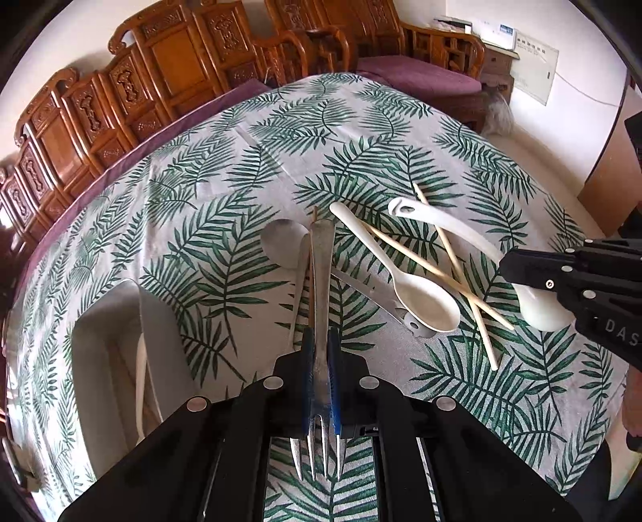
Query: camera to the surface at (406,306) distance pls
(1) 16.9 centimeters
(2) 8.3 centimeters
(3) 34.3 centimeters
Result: 1
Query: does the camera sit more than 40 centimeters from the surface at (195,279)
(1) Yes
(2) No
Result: 2
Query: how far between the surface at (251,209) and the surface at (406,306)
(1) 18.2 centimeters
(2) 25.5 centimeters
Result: 1
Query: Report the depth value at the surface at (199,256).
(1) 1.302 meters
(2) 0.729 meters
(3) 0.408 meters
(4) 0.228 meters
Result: 4
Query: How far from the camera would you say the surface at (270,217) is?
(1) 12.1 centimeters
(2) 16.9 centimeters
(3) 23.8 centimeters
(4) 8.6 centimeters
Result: 3
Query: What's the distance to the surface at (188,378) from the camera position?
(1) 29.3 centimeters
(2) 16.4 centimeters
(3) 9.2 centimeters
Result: 2
